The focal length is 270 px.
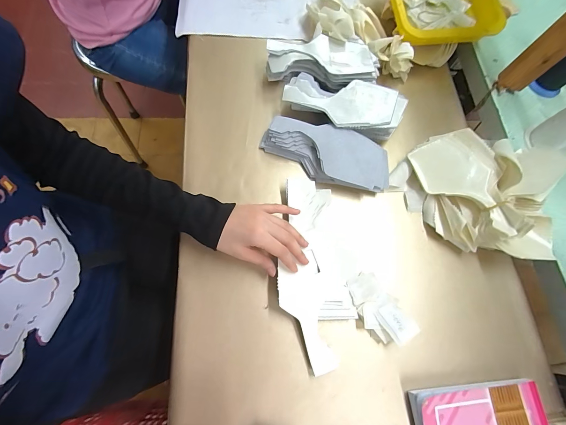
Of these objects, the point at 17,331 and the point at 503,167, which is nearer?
the point at 17,331

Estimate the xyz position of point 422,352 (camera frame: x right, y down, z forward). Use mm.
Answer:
(195, 195, 379)

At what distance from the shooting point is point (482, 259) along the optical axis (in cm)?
43.5

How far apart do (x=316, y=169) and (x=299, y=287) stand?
187 mm

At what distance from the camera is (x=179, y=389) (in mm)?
335

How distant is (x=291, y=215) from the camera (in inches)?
15.92

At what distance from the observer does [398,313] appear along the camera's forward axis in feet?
1.219

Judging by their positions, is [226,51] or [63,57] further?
[63,57]

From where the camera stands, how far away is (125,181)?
13.50 inches

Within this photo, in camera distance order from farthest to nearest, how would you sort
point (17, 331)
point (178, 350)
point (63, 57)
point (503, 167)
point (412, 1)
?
point (63, 57) > point (412, 1) > point (503, 167) > point (178, 350) > point (17, 331)

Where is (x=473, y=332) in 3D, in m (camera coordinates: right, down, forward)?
(0.278, 0.174, 0.396)

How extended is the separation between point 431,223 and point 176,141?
112.7cm

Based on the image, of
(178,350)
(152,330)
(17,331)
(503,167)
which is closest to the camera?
(17,331)

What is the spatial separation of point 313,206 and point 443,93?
15.46 inches

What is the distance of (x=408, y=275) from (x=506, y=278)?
0.515ft

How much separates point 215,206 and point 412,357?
1.113 feet

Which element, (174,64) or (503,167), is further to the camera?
(174,64)

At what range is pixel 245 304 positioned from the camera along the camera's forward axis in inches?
14.96

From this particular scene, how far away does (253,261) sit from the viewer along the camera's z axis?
360 mm

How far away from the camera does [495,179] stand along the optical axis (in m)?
0.415

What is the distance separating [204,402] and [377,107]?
1.599 feet

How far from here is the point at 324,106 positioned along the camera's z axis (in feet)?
1.468

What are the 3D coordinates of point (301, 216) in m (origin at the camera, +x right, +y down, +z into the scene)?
(0.029, 0.007, 0.413)
